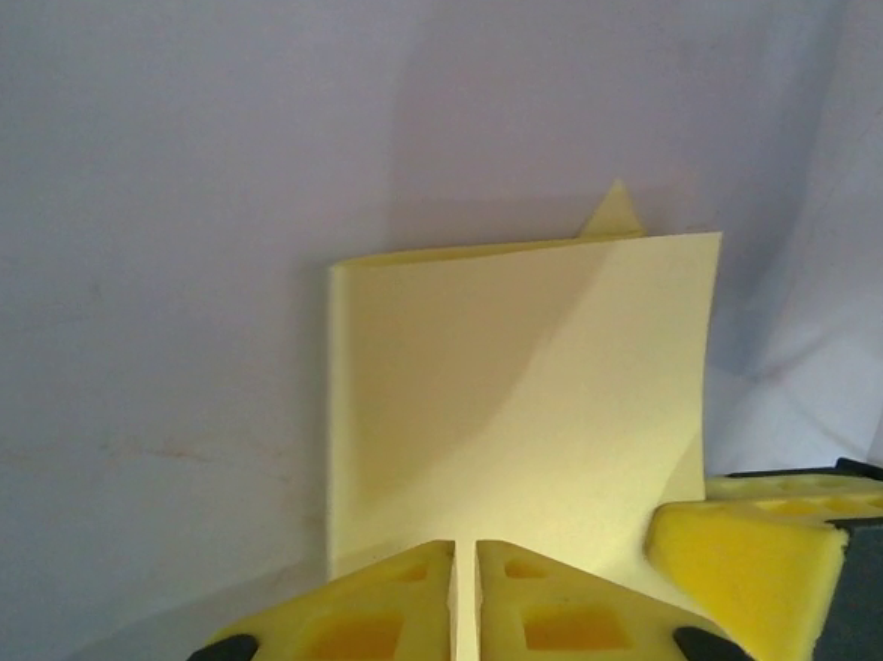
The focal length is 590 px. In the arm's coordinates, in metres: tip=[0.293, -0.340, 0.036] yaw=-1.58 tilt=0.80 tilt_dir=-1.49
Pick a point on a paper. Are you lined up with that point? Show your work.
Paper: at (517, 384)
Where the gripper would land if lowered vertically: (412, 534)
Offset right in the image ≈ 0.024 m
Offset up in the image ≈ 0.021 m
Image right, in the arm's axes = (cos(yaw), sin(yaw)) = (cos(-1.58), sin(-1.58)) = (-0.009, -1.000)
Image up, in the arm's axes = (-sin(yaw), cos(yaw)) = (1.000, -0.009)
Move = offset right · image right + offset up · image up = 0.024 · (-0.009, -1.000) + 0.021 · (1.000, -0.009) = (0.021, -0.024) m
Goal = tip + move = (0.293, -0.340) + (0.021, -0.024) = (0.314, -0.364) m
Length of the move = √(0.021² + (-0.024)²) = 0.032 m
Lined up (within 0.02 m)? 0.032 ≥ 0.02, so no
